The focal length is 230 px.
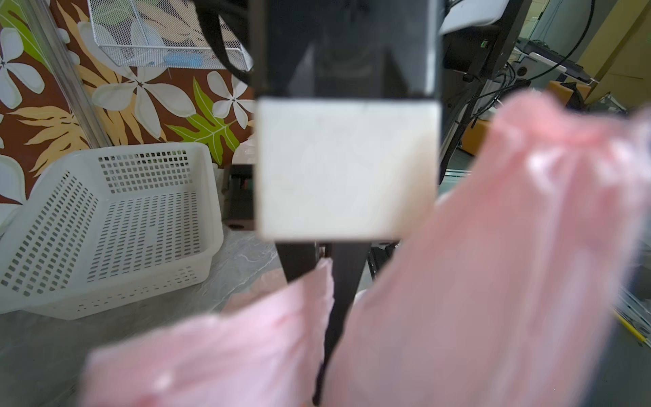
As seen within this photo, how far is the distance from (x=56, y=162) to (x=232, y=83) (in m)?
0.383

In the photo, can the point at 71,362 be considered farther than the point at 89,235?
No

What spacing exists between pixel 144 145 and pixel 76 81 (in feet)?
0.895

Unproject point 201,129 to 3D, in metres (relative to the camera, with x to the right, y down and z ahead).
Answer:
(-0.355, -0.196, 0.663)

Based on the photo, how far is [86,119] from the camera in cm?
60.2

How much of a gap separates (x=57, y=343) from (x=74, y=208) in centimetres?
22.6

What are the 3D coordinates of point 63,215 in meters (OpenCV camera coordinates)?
(-0.453, 0.024, 0.396)

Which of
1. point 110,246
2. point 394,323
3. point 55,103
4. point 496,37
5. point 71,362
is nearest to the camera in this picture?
point 394,323

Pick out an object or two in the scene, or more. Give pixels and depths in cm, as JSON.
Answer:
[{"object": "white perforated basket", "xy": [116, 226], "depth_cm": 46.6}]

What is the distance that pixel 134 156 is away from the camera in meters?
0.510

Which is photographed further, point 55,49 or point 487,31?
point 55,49

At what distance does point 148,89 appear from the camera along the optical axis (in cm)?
59.5

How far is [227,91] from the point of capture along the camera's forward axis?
607mm

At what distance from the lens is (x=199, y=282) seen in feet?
1.297

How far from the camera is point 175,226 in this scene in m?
0.486

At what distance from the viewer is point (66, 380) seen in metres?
0.289

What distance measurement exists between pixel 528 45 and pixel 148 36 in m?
0.874

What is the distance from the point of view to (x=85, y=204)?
1.495 feet
